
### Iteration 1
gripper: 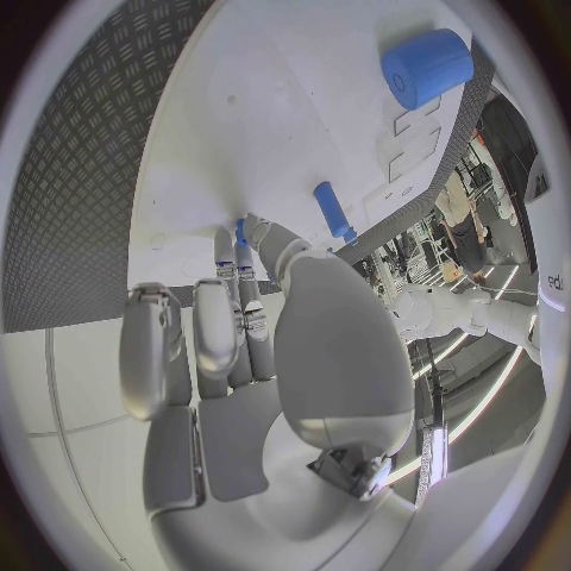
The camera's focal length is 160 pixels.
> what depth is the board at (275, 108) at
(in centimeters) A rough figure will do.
7
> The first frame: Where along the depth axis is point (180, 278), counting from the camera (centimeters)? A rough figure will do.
18

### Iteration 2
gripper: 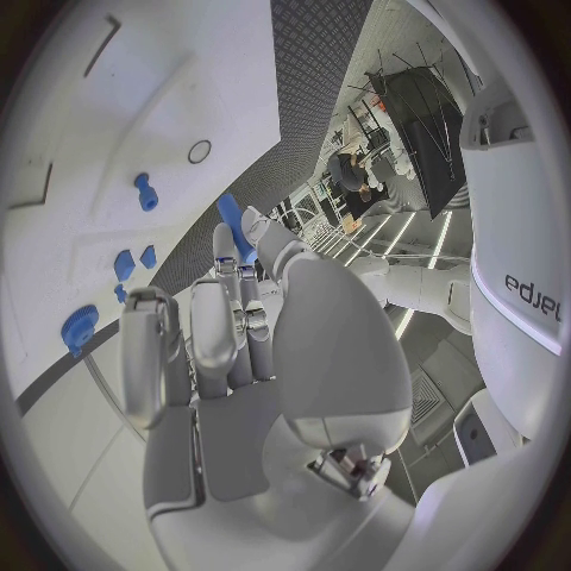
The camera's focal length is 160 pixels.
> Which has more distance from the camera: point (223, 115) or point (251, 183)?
point (251, 183)
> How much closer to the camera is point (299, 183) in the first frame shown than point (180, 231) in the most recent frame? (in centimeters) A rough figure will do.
6

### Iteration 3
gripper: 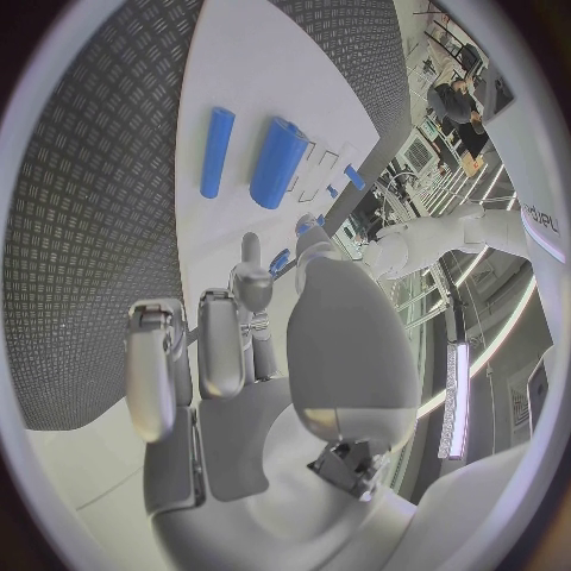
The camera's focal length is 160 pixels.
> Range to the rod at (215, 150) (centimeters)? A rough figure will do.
8
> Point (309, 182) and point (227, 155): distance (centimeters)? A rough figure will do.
15

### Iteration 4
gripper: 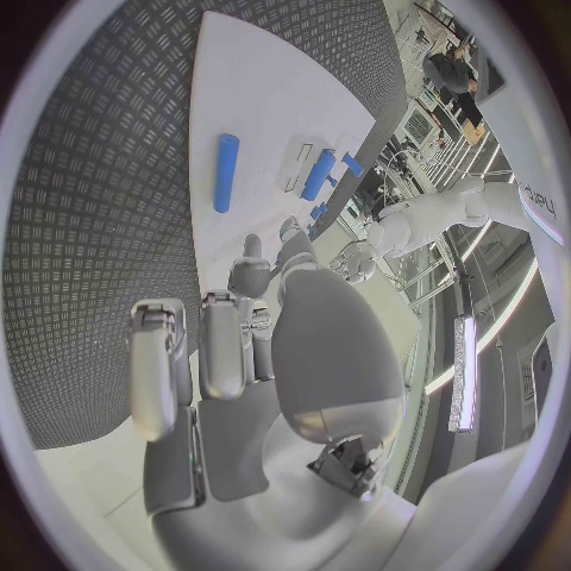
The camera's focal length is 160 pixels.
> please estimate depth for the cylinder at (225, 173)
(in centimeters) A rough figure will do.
10
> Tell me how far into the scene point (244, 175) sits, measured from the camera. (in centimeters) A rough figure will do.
14
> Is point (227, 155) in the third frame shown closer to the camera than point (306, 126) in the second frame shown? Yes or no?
yes
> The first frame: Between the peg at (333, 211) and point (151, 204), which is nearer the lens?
point (151, 204)
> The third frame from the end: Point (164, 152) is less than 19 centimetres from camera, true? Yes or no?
yes
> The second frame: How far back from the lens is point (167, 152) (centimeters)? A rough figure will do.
8
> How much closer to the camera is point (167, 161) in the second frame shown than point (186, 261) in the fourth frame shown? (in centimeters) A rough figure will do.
7
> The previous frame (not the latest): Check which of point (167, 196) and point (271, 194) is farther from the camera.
point (271, 194)
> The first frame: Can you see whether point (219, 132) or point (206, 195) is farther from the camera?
point (206, 195)
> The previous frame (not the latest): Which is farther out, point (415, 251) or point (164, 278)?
point (415, 251)
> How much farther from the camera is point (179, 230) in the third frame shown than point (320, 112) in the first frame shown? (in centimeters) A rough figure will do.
4
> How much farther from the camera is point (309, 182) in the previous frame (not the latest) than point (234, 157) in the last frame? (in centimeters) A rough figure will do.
13
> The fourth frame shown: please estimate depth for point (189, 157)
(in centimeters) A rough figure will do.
9
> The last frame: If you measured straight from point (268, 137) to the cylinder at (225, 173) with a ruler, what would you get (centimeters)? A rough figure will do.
6
